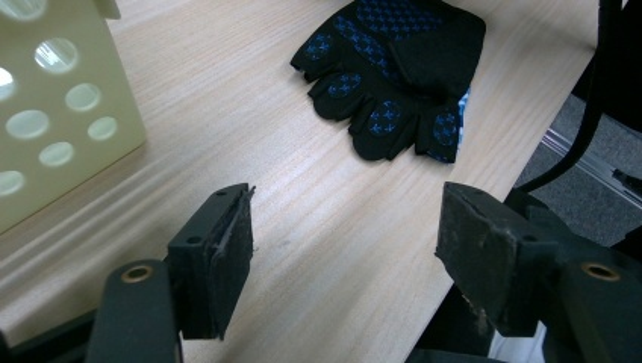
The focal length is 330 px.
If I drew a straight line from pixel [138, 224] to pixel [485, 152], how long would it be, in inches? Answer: 6.2 inches
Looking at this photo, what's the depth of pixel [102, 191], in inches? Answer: 4.7 inches
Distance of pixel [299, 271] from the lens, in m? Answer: 0.119 metres
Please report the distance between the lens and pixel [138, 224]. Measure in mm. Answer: 116 millimetres
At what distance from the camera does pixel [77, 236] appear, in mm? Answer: 110 millimetres
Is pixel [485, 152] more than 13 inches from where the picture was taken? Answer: no
